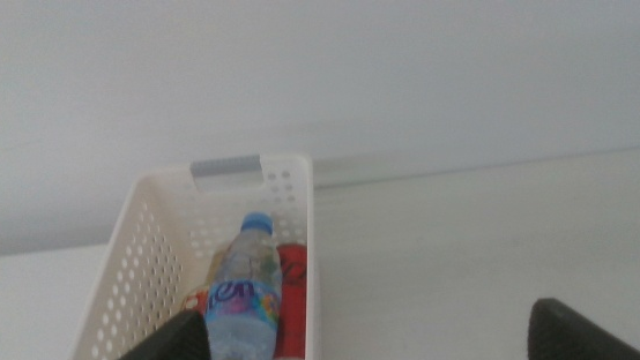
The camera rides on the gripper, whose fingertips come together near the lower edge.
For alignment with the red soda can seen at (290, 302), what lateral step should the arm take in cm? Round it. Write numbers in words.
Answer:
left by six centimetres
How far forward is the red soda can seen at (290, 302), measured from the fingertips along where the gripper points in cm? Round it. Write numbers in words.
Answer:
thirty-three centimetres
